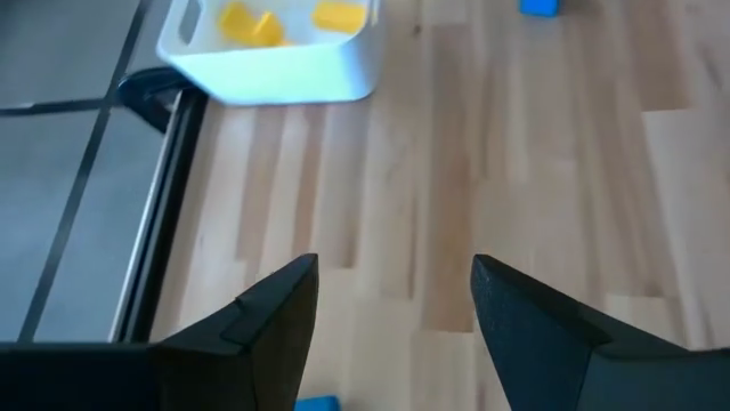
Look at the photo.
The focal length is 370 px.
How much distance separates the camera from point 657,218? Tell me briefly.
Approximately 10.2 inches.
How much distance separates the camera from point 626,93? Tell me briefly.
Approximately 11.6 inches.
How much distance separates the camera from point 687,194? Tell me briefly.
Approximately 10.2 inches.
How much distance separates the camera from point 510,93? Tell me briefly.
Approximately 12.6 inches.
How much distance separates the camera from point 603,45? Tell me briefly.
Approximately 12.3 inches.
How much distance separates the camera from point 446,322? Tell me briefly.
Approximately 10.6 inches.
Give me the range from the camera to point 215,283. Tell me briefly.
About 12.8 inches.
